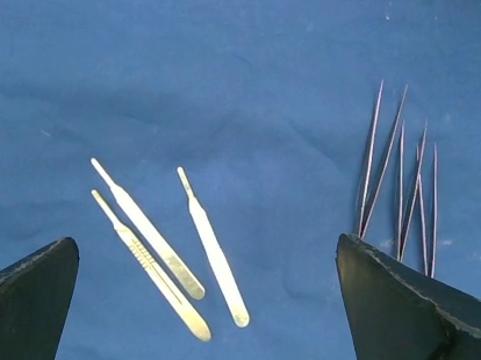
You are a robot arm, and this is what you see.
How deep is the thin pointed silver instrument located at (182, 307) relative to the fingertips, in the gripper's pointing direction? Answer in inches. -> 2.5 in.
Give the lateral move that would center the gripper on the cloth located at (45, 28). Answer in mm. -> Left by 113 mm.
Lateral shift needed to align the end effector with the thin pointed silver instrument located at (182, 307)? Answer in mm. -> Left by 28 mm.
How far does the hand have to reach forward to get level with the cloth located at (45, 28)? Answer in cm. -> 18.5 cm.
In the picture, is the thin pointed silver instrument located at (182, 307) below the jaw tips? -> Yes.
